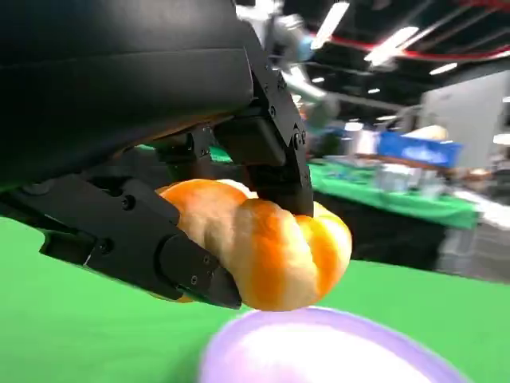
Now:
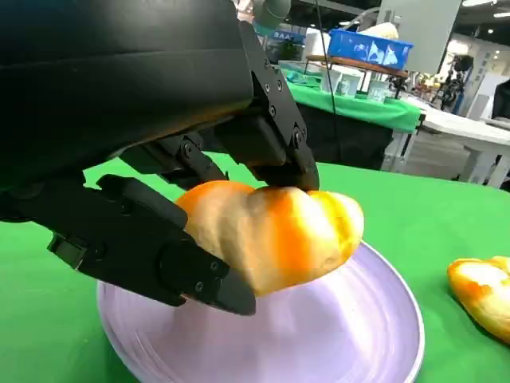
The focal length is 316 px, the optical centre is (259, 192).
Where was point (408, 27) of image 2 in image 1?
[455, 127]
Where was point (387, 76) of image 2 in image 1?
[438, 174]
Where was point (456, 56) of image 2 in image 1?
[508, 147]
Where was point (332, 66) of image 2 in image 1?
[380, 163]
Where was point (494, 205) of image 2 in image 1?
out of view
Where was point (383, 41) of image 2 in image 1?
[432, 142]
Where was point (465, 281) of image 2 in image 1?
out of view
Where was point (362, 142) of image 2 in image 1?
[415, 239]
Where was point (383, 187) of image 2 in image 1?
[445, 295]
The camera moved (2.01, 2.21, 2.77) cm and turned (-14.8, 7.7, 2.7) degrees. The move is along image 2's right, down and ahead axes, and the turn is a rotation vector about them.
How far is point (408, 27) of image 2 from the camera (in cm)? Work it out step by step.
Match in image 1: (455, 127)
Lens distortion: small
Corrected for the turn = (455, 127) rotated by (14.8, -7.7, -2.7) degrees = (410, 35)
Parallax in y = 35 - 27 = 8 px, too small to triangulate
Depth ≈ 121.1 cm
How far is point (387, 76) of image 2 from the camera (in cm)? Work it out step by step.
Match in image 1: (438, 174)
Lens distortion: small
Corrected for the turn = (438, 174) rotated by (14.8, -7.7, -2.7) degrees = (390, 85)
Parallax in y = 85 - 76 = 9 px, too small to triangulate
Depth ≈ 96.9 cm
